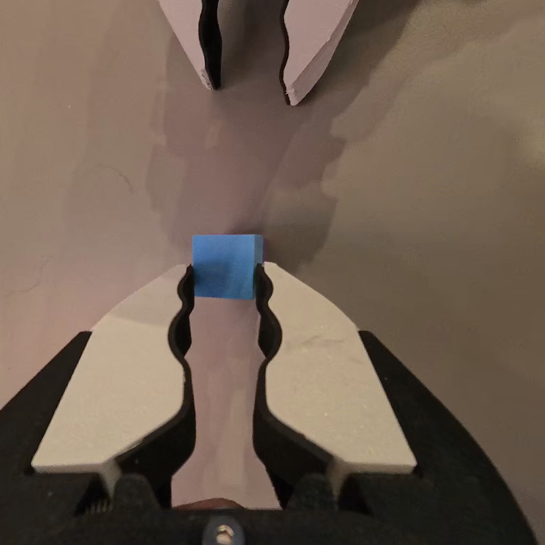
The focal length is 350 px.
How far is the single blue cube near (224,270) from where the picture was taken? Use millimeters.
About 136 mm
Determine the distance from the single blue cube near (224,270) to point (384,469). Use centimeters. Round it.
About 9 cm
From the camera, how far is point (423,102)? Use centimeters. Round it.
About 18 cm
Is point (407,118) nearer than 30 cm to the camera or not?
Yes
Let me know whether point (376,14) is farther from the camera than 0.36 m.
No
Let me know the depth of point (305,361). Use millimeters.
About 84 mm
